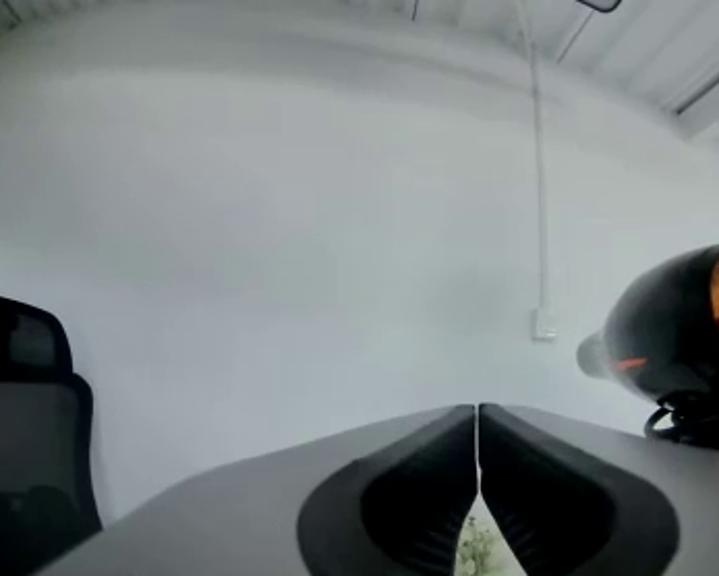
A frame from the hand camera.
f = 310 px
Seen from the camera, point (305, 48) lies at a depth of 109 centimetres.
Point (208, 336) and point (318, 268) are 35 centimetres apart.
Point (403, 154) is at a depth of 97 centimetres.
